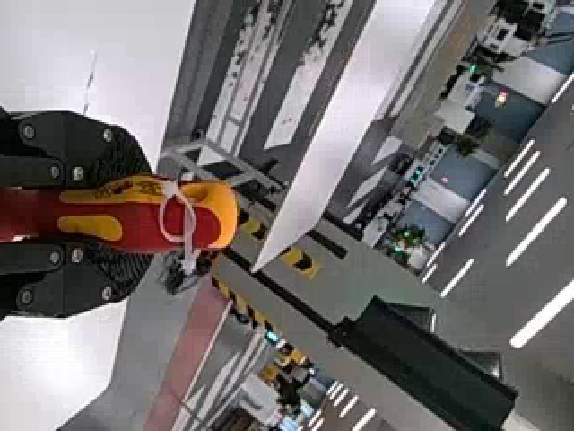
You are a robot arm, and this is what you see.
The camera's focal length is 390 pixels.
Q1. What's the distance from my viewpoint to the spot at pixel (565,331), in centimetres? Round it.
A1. about 337 cm

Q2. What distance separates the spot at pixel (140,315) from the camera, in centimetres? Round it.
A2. about 274 cm

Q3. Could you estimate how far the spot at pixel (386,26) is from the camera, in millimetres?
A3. about 1147 mm

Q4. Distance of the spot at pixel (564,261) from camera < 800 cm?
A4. yes

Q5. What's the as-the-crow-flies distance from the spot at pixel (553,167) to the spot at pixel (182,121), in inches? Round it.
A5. about 307 in

